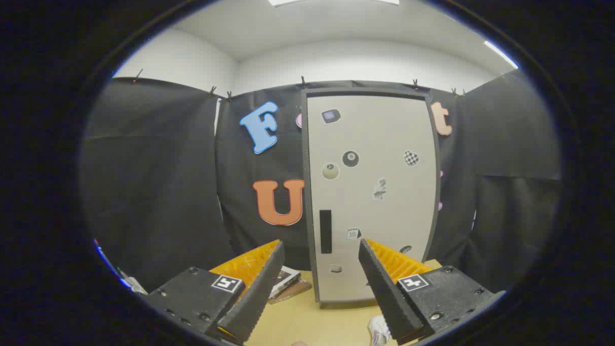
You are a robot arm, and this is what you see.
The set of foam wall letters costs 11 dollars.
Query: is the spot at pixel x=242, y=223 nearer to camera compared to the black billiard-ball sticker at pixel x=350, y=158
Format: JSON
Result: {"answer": false}
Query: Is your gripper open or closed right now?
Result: Your gripper is open, with a clear gap between the two fingers.
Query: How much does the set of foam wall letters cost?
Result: 11 dollars
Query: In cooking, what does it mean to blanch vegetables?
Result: Boil briefly, then cool in ice water
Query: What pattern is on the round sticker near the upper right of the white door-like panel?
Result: A black-and-white checkered pattern
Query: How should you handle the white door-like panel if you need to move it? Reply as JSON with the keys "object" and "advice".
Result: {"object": "white door-like panel", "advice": "Move it slowly and gently, check that nothing is in its path, and avoid scraping the stickers."}
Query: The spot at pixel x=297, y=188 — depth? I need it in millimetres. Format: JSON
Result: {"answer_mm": 870}
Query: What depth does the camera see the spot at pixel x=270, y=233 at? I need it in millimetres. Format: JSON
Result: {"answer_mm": 884}
